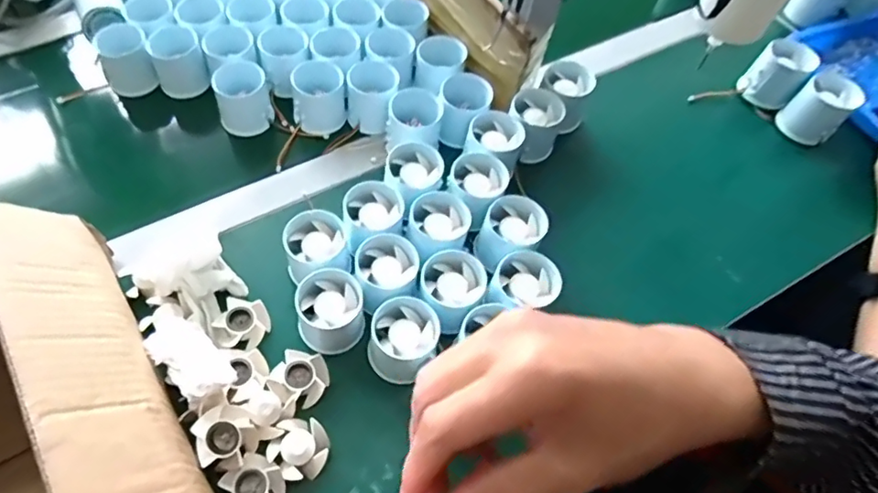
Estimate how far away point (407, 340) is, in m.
0.411
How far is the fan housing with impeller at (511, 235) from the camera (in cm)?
48.6
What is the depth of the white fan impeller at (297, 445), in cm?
40.6
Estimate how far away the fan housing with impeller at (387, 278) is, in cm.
45.9
